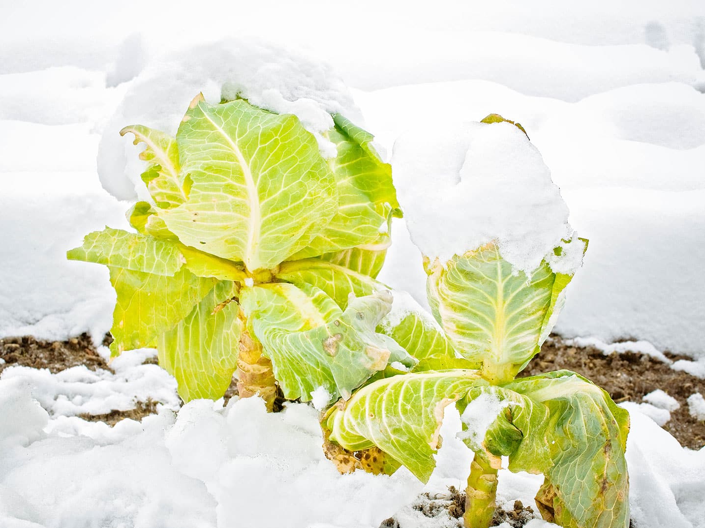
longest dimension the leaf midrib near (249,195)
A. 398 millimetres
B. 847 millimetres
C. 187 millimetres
C.
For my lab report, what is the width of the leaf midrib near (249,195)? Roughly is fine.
13 millimetres
